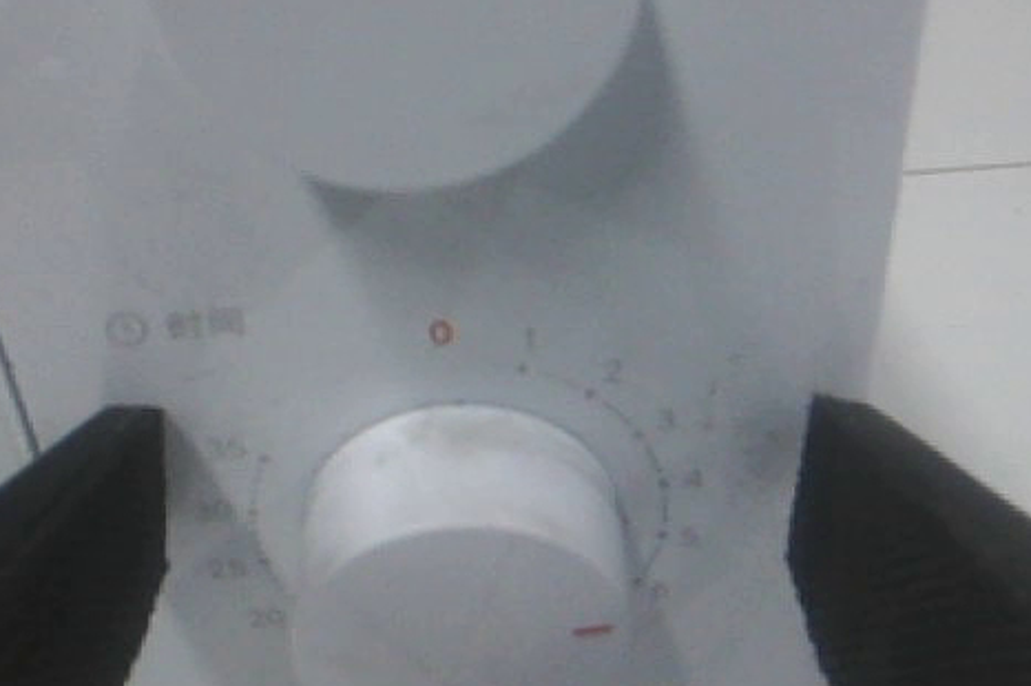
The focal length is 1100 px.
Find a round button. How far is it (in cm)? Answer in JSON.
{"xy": [465, 580], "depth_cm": 11.2}
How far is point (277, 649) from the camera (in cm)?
14.0
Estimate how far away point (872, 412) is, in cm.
11.4
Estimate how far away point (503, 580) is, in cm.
11.2
